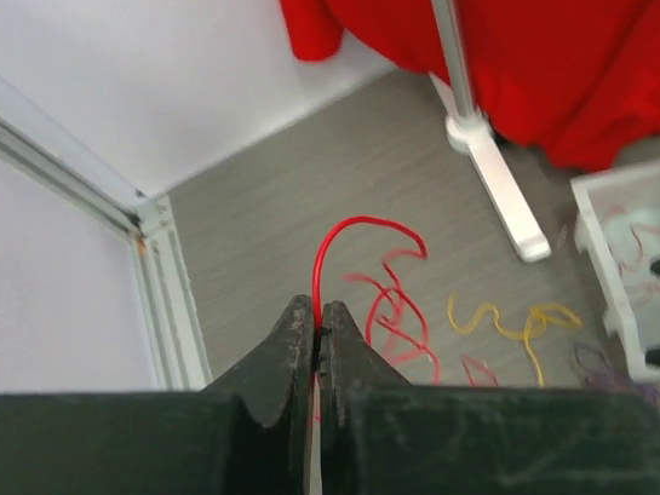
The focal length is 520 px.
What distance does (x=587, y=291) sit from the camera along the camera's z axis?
0.526 m

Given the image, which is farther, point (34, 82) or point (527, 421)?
point (34, 82)

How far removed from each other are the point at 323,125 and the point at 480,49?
26.5cm

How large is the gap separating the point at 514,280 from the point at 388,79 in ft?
1.096

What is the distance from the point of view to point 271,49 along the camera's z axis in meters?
0.653

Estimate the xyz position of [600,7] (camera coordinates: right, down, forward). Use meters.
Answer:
(0.193, -0.171, 0.372)

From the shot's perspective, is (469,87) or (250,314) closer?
(469,87)

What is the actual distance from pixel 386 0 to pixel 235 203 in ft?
1.080

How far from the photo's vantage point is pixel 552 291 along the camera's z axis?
53.7cm

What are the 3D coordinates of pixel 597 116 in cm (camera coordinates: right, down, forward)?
(23.0, -11.3, 45.0)

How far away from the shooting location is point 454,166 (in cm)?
63.1

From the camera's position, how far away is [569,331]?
0.517 meters

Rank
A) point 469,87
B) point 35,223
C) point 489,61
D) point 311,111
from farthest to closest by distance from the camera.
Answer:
point 311,111 → point 35,223 → point 469,87 → point 489,61

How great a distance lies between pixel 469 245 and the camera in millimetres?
586

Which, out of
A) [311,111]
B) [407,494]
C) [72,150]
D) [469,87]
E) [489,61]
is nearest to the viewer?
[407,494]

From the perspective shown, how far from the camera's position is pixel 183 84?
653mm

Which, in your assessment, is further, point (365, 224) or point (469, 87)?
point (365, 224)

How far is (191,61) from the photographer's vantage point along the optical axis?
630mm

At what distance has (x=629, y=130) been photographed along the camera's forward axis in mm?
460

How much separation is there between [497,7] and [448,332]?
315 millimetres

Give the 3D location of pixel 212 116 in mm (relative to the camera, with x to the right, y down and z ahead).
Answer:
(-160, -178, 710)

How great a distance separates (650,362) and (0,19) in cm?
63.8

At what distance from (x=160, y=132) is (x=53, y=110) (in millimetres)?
132
